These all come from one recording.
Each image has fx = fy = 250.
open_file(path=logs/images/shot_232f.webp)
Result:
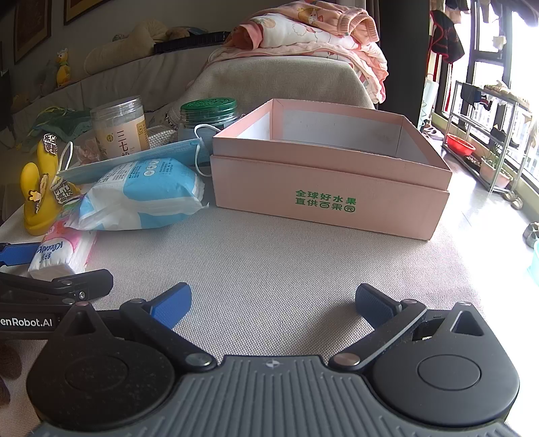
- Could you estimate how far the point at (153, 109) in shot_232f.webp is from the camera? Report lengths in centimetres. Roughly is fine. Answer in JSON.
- {"result_cm": 97}
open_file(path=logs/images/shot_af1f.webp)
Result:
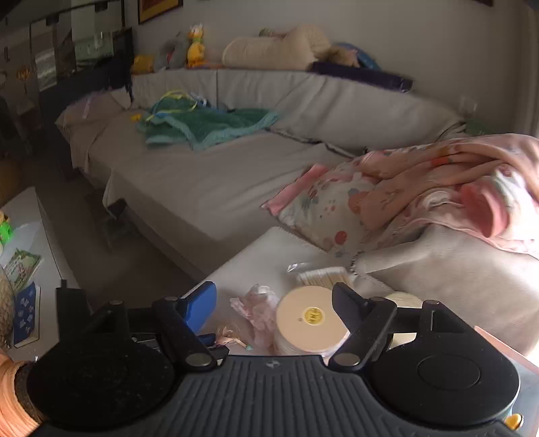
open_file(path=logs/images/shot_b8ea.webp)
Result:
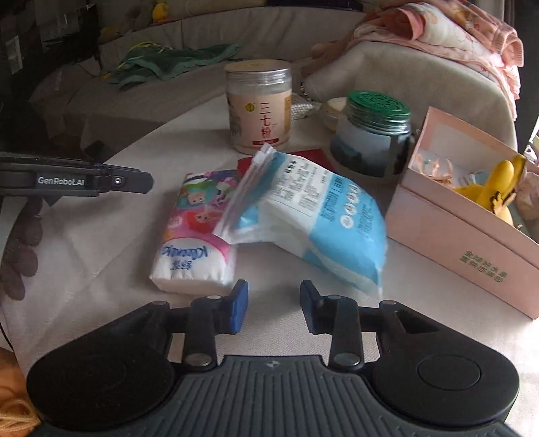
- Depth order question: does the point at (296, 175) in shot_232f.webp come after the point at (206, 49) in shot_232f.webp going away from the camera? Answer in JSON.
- {"result": false}
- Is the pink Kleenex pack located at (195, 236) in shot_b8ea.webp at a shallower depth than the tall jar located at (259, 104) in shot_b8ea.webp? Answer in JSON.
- {"result": true}
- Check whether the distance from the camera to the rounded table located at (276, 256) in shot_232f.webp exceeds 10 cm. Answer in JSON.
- {"result": true}
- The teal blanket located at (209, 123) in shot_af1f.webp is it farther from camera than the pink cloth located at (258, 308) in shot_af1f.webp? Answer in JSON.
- {"result": true}
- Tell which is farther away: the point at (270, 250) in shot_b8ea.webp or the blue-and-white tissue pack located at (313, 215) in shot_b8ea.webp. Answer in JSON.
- {"result": "point at (270, 250) in shot_b8ea.webp"}
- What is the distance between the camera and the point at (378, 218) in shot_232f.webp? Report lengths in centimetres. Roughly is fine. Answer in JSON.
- {"result_cm": 19}
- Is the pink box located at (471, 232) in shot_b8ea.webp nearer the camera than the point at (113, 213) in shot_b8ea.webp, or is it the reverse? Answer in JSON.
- {"result": "pink box located at (471, 232) in shot_b8ea.webp"}
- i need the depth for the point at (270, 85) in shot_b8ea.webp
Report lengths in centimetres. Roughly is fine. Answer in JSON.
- {"result_cm": 22}
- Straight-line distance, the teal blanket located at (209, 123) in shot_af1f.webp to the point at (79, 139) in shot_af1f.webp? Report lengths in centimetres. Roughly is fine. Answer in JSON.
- {"result_cm": 109}
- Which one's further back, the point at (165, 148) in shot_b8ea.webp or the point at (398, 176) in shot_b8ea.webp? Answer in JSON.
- {"result": "point at (165, 148) in shot_b8ea.webp"}
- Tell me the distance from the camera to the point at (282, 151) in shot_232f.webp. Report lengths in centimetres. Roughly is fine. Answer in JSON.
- {"result_cm": 18}
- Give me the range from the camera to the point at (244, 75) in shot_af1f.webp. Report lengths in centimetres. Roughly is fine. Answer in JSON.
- {"result_cm": 101}
